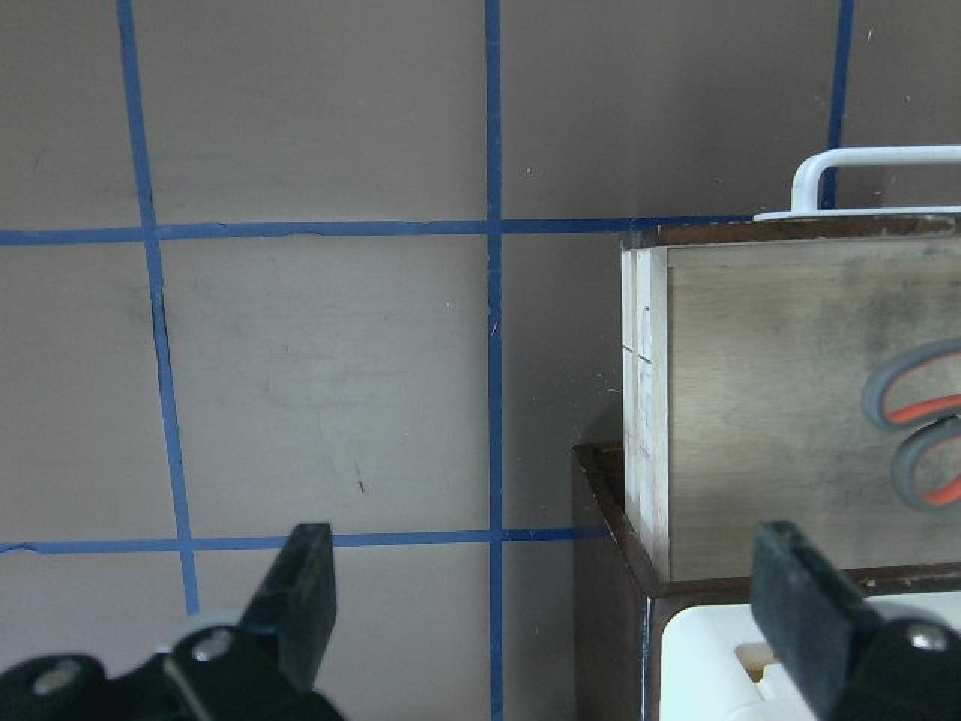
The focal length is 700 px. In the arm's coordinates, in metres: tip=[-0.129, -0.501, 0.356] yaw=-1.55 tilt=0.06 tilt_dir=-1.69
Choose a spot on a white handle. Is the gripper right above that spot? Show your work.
White handle: at (808, 173)
Spot straight below the gripper: (490, 308)
Gap right in the picture: about 0.154 m
Gap up in the picture: about 0.085 m
Picture right, in the arm's axes = (cos(yaw), sin(yaw)) = (cos(-1.55), sin(-1.55)) = (0.021, -1.000)
Picture up, in the arm's axes = (-sin(yaw), cos(yaw)) = (1.000, 0.021)
Move = gap right * picture right + gap up * picture up = 0.154 * (0.021, -1.000) + 0.085 * (1.000, 0.021) = (0.088, -0.152) m
New position = tip + move = (-0.129, -0.501) + (0.088, -0.152) = (-0.041, -0.653) m
Length of the move = sqrt(0.088^2 + (-0.152)^2) = 0.176 m
Lined up (within 0.02 m)? 0.176 >= 0.02, so no
